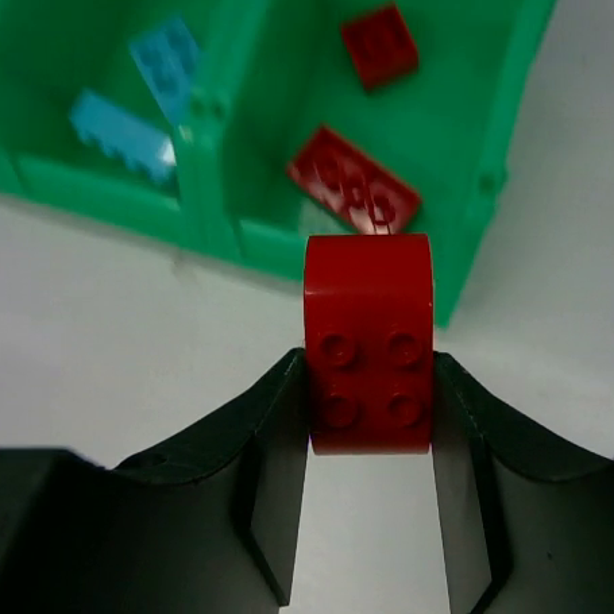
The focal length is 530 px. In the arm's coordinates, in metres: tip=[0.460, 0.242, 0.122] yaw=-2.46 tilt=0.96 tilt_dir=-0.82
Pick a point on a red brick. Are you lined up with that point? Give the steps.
Red brick: at (367, 304)
Spot straight below the gripper: (369, 362)
Gap right in the picture ≈ 0.003 m
Gap up in the picture ≈ 0.015 m
Picture right, in the arm's axes = (cos(yaw), sin(yaw)) = (cos(-2.46), sin(-2.46)) = (-0.777, -0.630)
Picture up, in the arm's axes = (-sin(yaw), cos(yaw)) = (0.630, -0.777)
Move = gap right * picture right + gap up * picture up = 0.003 * (-0.777, -0.630) + 0.015 * (0.630, -0.777) = (0.007, -0.014) m
New position = tip + move = (0.460, 0.242) + (0.007, -0.014) = (0.467, 0.228) m
Distance to move = sqrt(0.007^2 + (-0.014)^2) = 0.016 m
Lined up (within 0.02 m)? 0.016 < 0.02, so yes
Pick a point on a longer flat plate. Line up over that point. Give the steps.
Longer flat plate: at (352, 180)
Spot straight below the gripper: (369, 362)
Gap right in the picture ≈ -0.020 m
Gap up in the picture ≈ 0.085 m
Picture right, in the arm's axes = (cos(yaw), sin(yaw)) = (cos(-2.46), sin(-2.46)) = (-0.777, -0.630)
Picture up, in the arm's axes = (-sin(yaw), cos(yaw)) = (0.630, -0.777)
Move = gap right * picture right + gap up * picture up = -0.020 * (-0.777, -0.630) + 0.085 * (0.630, -0.777) = (0.069, -0.053) m
New position = tip + move = (0.460, 0.242) + (0.069, -0.053) = (0.529, 0.189) m
Distance to move = sqrt(0.069^2 + (-0.053)^2) = 0.087 m
Already lined up (within 0.02 m)? 0.087 >= 0.02, so no
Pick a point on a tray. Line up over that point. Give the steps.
Tray: at (509, 128)
Spot straight below the gripper: (369, 362)
Gap right in the picture ≈ 0.049 m
Gap up in the picture ≈ 0.088 m
Picture right, in the arm's axes = (cos(yaw), sin(yaw)) = (cos(-2.46), sin(-2.46)) = (-0.777, -0.630)
Picture up, in the arm's axes = (-sin(yaw), cos(yaw)) = (0.630, -0.777)
Move = gap right * picture right + gap up * picture up = 0.049 * (-0.777, -0.630) + 0.088 * (0.630, -0.777) = (0.017, -0.099) m
New position = tip + move = (0.460, 0.242) + (0.017, -0.099) = (0.477, 0.143) m
Distance to move = sqrt(0.017^2 + (-0.099)^2) = 0.100 m
Already lined up (within 0.02 m)? 0.100 >= 0.02, so no
